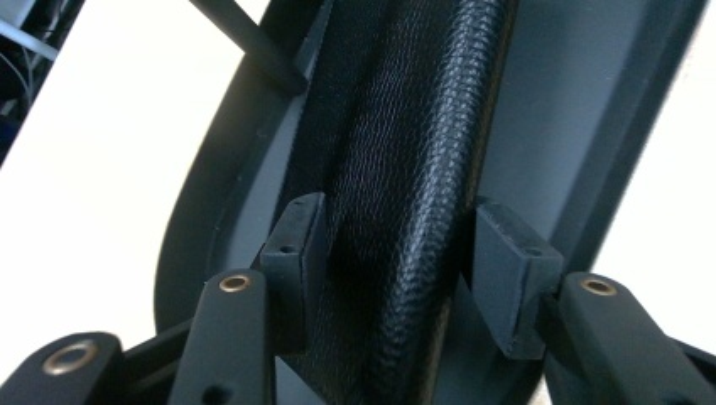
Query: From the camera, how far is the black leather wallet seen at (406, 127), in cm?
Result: 9.8 centimeters
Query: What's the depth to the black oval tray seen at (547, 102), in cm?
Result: 14.4 centimeters
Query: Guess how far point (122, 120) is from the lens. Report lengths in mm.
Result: 235 millimeters
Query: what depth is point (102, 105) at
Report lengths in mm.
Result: 246 millimeters
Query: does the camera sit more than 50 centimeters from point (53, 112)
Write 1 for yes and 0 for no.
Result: 0
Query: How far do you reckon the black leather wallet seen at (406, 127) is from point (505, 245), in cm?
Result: 4.0 centimeters
